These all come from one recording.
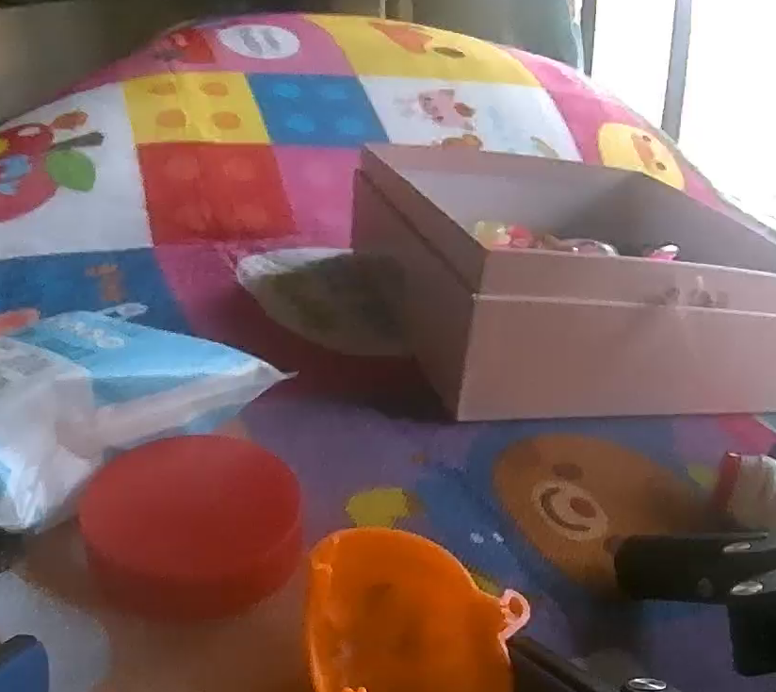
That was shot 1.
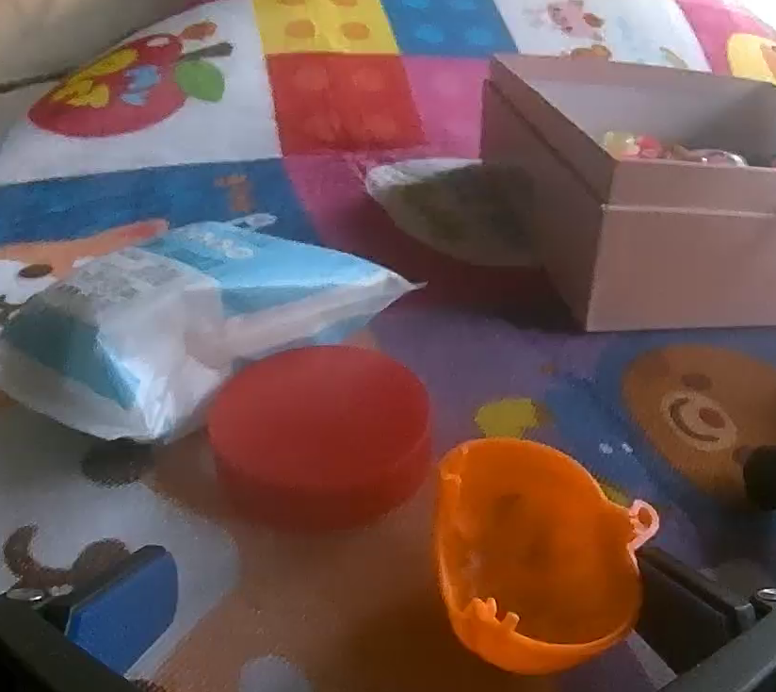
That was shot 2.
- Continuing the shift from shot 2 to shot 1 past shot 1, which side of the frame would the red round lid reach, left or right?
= left
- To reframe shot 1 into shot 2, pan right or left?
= left
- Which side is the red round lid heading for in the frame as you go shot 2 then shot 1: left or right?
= left
